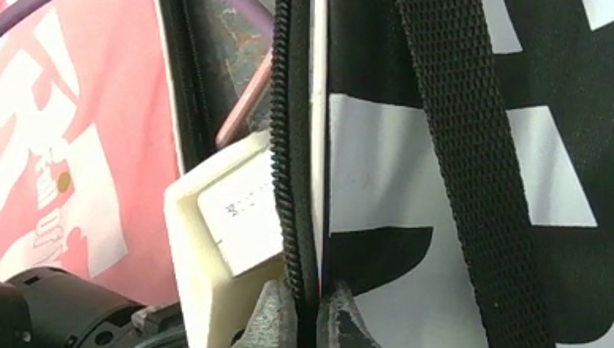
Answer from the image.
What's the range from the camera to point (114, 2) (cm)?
36.4 cm.

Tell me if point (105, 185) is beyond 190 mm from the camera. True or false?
true

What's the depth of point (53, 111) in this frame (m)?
I'd estimate 0.383 m.

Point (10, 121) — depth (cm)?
Its depth is about 41.1 cm.

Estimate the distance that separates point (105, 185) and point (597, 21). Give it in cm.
roughly 23.5 cm

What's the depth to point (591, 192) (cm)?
20.4 cm or so.

